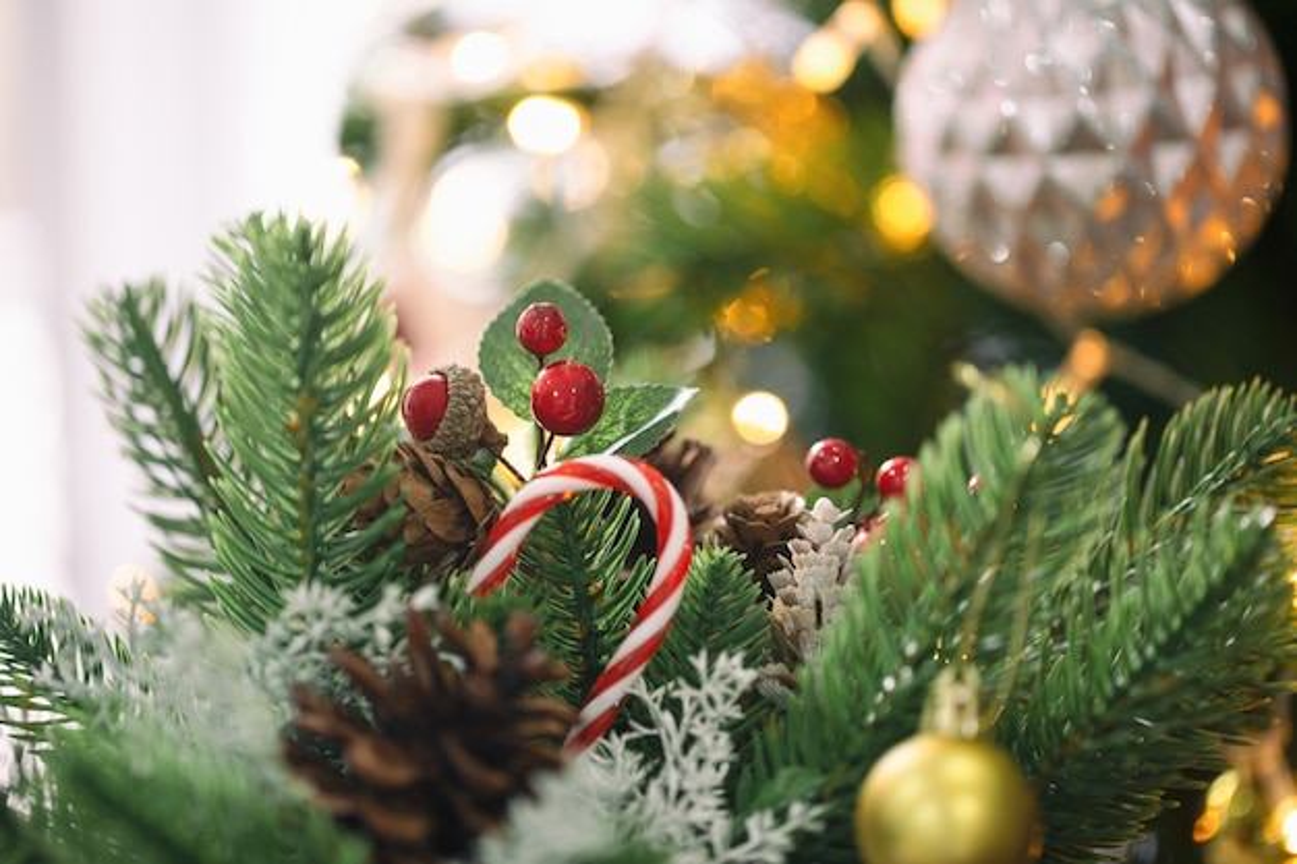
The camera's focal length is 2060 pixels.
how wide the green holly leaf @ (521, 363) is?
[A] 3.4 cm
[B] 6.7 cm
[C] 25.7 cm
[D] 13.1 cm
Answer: A
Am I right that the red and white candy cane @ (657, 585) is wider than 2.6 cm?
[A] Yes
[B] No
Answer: A
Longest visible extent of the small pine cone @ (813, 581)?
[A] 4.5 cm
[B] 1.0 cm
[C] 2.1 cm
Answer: A
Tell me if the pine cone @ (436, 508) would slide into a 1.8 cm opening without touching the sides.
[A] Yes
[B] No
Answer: B
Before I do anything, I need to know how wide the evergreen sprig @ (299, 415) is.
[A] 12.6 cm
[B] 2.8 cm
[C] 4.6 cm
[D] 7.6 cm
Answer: C
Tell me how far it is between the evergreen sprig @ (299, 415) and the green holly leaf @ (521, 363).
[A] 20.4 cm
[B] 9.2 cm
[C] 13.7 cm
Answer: B
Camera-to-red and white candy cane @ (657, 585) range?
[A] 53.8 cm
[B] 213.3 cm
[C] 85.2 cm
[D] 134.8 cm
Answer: A
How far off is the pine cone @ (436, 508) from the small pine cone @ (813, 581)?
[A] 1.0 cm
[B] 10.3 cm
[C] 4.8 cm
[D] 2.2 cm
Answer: B
